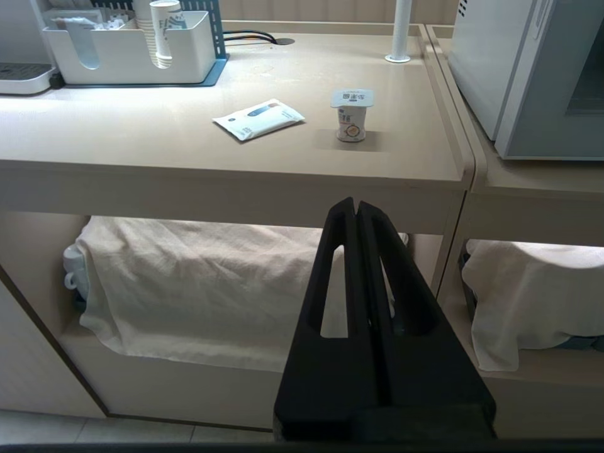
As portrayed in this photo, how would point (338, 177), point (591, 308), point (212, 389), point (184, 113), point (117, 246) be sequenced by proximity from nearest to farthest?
1. point (338, 177)
2. point (184, 113)
3. point (591, 308)
4. point (117, 246)
5. point (212, 389)

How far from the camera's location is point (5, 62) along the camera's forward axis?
2.853ft

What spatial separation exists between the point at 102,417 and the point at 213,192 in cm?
93.6

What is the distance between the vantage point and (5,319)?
2.941ft

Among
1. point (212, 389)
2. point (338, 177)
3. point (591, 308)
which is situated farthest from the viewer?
point (212, 389)

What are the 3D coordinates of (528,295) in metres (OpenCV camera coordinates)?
(0.461, 0.140, 0.803)

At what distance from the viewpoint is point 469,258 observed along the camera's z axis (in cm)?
89.9

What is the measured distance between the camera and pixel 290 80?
0.832 metres

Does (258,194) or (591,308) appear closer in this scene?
(258,194)

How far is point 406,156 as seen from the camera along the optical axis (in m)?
0.594

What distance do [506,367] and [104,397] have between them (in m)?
1.038

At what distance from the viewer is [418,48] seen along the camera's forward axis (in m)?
0.963

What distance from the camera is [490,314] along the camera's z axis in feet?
2.880

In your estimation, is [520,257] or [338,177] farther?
[520,257]

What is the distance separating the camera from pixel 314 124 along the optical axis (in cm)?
68.0

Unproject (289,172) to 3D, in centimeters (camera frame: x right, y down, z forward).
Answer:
(-1.8, -7.6, 57.2)

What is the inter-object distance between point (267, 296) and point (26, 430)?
913 millimetres

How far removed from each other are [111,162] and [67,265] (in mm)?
446

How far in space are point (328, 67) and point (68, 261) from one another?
0.717m

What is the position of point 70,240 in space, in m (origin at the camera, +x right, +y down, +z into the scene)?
(-0.540, 0.033, 0.974)

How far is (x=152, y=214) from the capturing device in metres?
0.652

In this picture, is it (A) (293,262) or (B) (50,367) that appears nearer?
(A) (293,262)

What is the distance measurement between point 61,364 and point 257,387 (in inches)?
18.61
